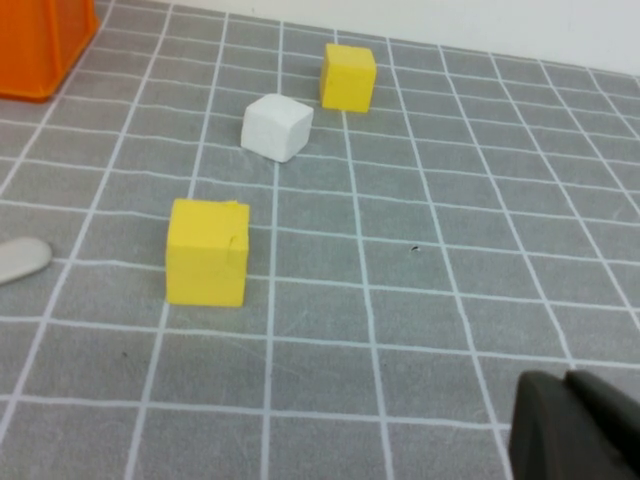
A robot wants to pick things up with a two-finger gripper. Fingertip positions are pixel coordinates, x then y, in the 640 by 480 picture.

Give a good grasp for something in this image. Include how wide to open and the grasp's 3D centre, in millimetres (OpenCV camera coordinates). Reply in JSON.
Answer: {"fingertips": [[144, 263], [267, 271]], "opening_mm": 57, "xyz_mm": [-53, 7, 287]}

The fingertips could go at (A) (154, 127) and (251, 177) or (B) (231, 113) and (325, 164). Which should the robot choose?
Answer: B

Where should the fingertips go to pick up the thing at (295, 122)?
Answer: [[241, 122], [313, 153]]

